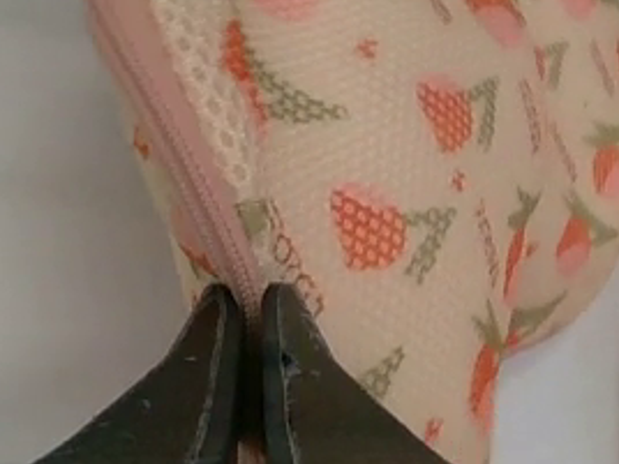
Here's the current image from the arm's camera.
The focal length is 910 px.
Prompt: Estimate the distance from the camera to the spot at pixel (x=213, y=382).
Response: 10.4 centimetres

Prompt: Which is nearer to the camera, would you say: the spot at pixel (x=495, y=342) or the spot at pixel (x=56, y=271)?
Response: the spot at pixel (x=495, y=342)

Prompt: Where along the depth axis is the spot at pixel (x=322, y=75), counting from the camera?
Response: 16.3 centimetres

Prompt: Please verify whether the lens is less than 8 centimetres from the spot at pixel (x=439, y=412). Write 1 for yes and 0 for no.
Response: 0

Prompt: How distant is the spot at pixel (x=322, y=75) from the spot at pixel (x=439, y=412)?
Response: 6.8 centimetres

